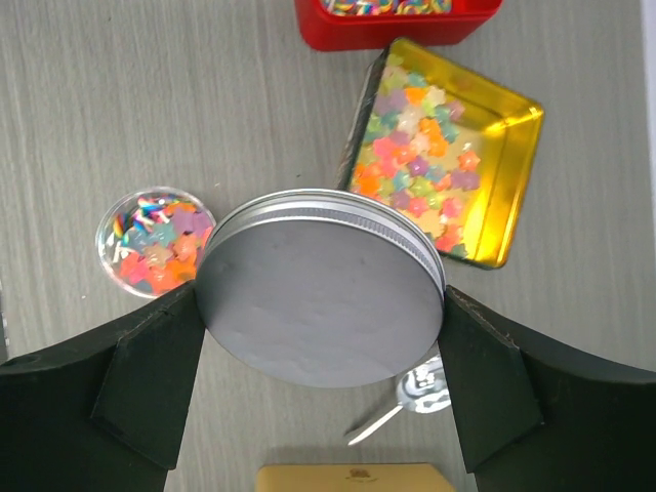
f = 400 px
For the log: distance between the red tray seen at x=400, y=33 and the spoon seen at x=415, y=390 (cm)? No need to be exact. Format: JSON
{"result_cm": 33}
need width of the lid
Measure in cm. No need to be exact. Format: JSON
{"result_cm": 8}
